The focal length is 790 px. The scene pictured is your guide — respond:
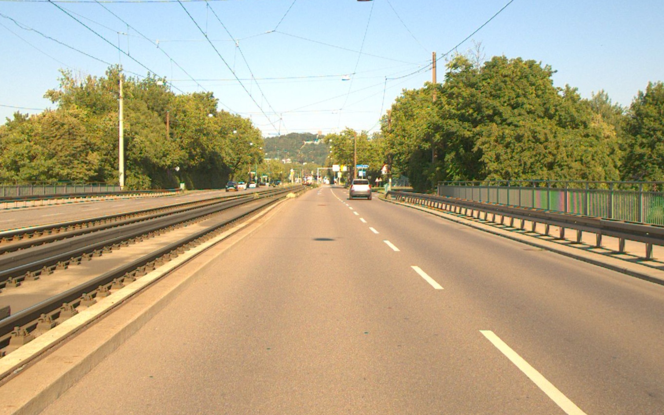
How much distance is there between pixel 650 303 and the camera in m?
10.3

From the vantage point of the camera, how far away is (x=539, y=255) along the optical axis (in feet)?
54.4

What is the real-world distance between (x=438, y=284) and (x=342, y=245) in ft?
22.0

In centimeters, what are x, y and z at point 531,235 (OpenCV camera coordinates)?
(525, 69, 2089)

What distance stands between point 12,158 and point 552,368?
75.4 metres

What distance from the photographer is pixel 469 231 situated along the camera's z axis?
24.0m

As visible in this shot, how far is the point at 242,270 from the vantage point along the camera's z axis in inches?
511

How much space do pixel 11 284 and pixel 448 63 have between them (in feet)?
174

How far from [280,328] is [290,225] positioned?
57.5ft

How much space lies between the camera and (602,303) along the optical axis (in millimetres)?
10076

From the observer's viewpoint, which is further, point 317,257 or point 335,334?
point 317,257

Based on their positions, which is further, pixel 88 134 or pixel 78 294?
pixel 88 134

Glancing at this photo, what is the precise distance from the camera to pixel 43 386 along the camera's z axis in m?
5.44

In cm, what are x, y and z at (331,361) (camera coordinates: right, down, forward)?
(-1, 124, 681)

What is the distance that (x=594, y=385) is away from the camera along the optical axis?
20.1 feet

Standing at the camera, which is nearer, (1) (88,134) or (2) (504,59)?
(2) (504,59)

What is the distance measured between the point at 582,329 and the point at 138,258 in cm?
874

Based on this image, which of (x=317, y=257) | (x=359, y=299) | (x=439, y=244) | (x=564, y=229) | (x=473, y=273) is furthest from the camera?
(x=564, y=229)

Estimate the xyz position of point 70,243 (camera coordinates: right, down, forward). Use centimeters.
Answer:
(-524, 69, 1598)

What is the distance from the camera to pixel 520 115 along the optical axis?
5725cm

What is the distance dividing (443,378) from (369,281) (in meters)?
5.52

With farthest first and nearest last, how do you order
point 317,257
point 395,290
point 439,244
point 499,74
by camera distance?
point 499,74 > point 439,244 > point 317,257 > point 395,290

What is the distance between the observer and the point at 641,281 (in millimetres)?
12488
